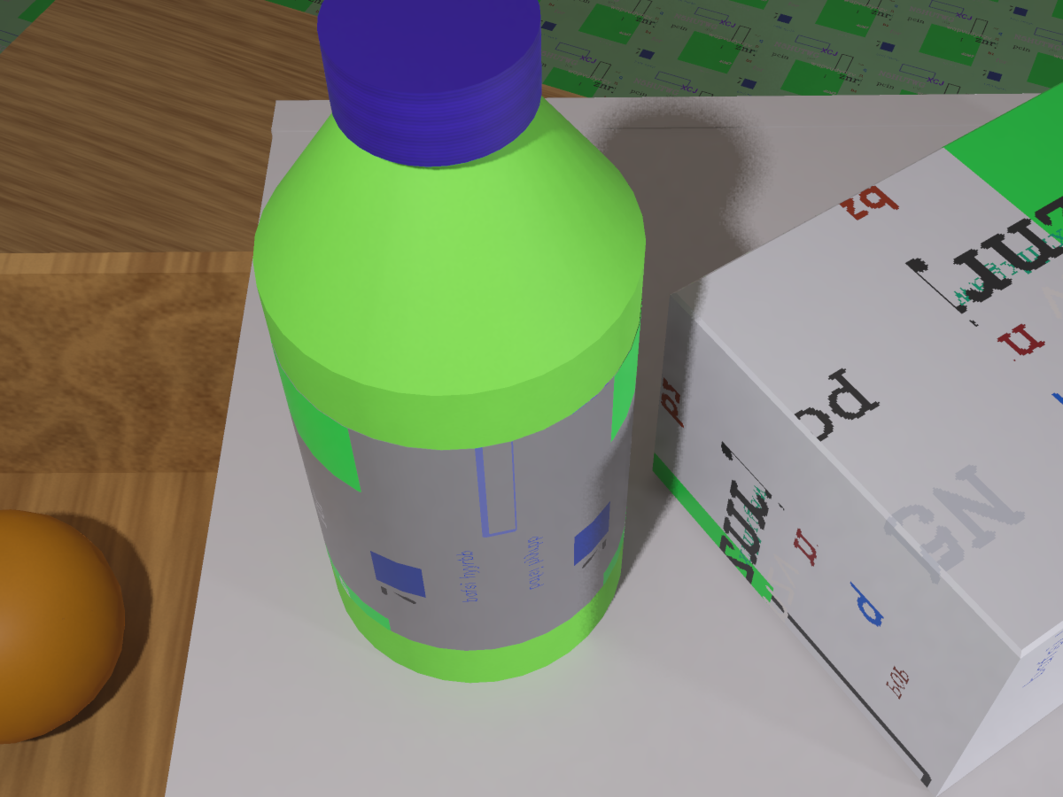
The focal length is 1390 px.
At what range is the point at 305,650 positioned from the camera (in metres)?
0.29

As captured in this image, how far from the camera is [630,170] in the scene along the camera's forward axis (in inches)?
14.51

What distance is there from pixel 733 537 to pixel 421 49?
0.469 feet

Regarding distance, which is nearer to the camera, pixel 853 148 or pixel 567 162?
pixel 567 162

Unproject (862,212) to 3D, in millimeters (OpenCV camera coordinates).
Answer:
(65, -36, 273)

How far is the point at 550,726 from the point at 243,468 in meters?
0.09

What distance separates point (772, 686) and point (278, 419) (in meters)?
0.13

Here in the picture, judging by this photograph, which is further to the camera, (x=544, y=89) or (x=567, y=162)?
(x=544, y=89)

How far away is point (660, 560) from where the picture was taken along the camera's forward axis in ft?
0.98

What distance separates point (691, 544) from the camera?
30.1cm

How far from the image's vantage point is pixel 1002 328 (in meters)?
0.26

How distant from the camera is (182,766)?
27.3 cm

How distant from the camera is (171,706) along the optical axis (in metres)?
0.44

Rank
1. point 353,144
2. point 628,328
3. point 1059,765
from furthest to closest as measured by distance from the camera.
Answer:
point 1059,765
point 628,328
point 353,144

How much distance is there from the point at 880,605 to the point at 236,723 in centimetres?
12.8

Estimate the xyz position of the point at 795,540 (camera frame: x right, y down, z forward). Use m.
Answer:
(0.051, 0.027, 0.266)

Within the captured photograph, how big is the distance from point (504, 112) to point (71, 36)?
0.77 meters

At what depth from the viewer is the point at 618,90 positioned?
1.91 meters

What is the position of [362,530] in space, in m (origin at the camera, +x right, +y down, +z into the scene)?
(-0.030, 0.023, 0.244)

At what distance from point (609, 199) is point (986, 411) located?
82 mm

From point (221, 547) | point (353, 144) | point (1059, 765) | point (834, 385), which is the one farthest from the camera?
point (221, 547)

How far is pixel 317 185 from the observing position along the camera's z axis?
203mm

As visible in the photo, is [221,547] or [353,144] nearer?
[353,144]
